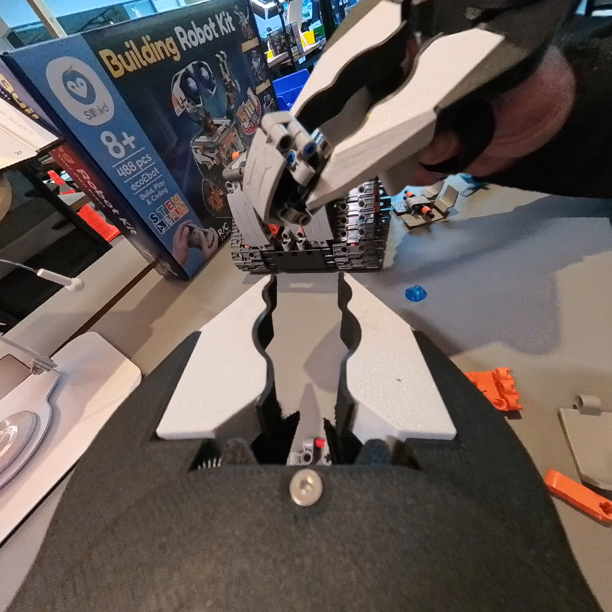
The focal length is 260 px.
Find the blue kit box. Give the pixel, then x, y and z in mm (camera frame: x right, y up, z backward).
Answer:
[136, 152], at (-169, 153, -263)

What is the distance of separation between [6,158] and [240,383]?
0.257 metres

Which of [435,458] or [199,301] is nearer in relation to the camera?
[435,458]

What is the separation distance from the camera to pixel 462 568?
0.040m

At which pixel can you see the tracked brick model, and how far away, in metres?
(310,234), 0.230 metres

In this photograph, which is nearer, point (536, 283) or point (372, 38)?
point (372, 38)

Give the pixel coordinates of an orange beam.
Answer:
(580, 493)

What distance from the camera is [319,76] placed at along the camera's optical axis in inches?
5.26

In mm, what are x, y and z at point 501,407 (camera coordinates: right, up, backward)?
(107, -56, -145)

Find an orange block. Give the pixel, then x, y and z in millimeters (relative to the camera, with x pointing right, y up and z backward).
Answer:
(495, 388), at (114, -49, -159)

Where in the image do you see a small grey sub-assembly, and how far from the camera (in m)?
(423,206), 0.283 m

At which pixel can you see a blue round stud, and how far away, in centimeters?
(415, 293), 21.6 centimeters

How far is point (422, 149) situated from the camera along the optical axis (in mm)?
134

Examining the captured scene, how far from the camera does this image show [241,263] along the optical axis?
11.34 inches

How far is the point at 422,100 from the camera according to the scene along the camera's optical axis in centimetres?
11.1

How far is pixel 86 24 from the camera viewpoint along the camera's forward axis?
15.682ft

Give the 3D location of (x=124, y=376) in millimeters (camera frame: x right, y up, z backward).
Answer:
(-178, -68, -260)

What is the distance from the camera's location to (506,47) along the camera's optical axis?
10.5cm

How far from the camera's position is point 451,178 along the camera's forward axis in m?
0.315

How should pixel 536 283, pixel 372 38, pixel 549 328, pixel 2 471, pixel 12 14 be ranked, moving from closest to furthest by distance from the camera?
1. pixel 372 38
2. pixel 549 328
3. pixel 536 283
4. pixel 2 471
5. pixel 12 14

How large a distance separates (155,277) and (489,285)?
0.400 m

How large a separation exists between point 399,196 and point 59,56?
0.336 meters

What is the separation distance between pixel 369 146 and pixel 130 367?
0.283 meters
